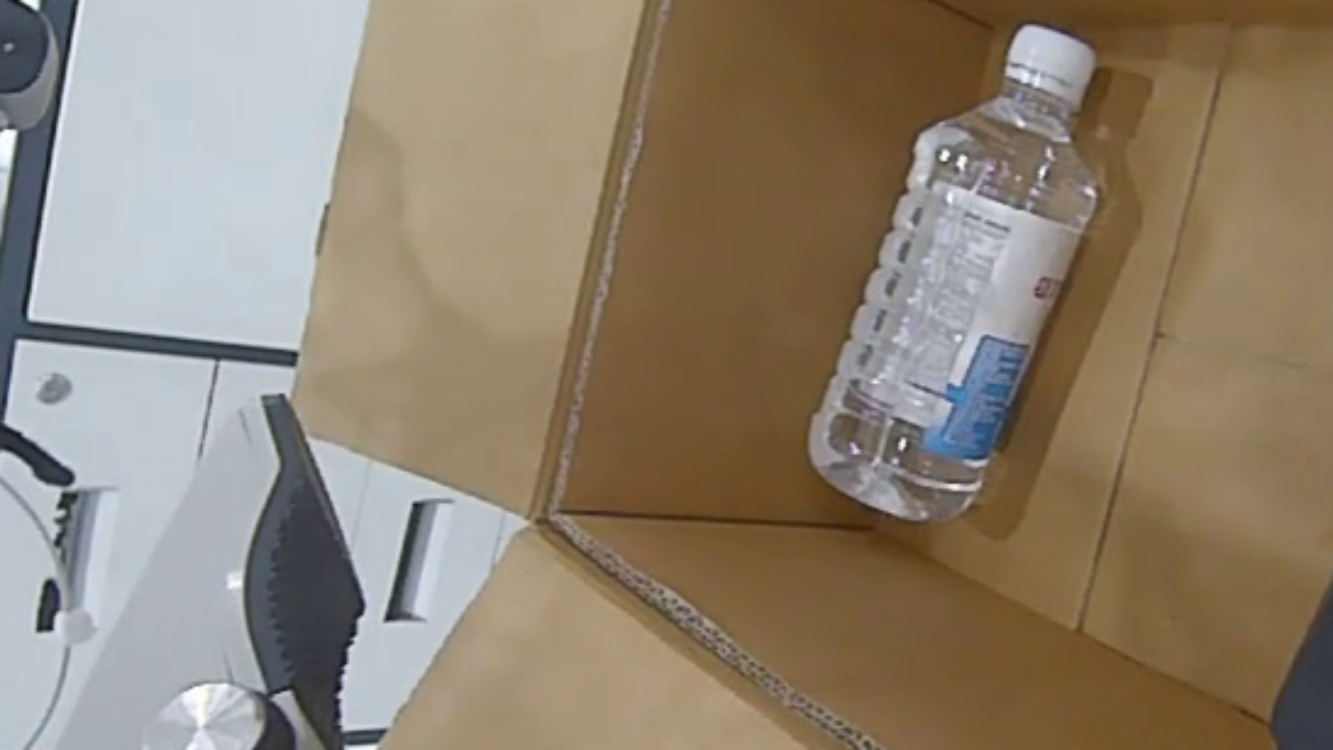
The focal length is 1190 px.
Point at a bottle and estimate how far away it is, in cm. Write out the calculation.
Location: (970, 284)
Edges: (871, 510), (1064, 32)
Size in the image = sqrt((1064 - 871)^2 + (510 - 32)^2) = 515 px
True size: about 18.4 cm
Distance from the camera = focal length * true size / size in the image = 1190 * 18.4 / 515 = 42.5 cm
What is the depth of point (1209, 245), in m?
0.408
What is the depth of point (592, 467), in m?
0.413
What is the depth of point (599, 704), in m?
0.331
